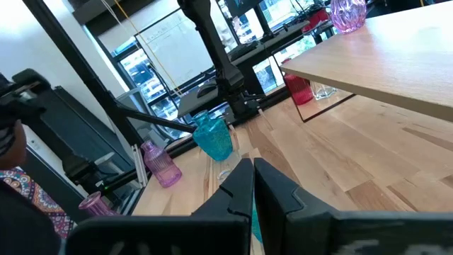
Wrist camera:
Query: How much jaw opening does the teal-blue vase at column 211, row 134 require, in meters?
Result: 0.085 m
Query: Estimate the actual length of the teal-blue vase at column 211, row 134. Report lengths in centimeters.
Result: 13.3 cm
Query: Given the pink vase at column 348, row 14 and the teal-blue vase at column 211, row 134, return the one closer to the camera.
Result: the pink vase
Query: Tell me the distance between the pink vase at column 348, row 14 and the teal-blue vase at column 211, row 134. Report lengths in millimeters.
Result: 372 mm
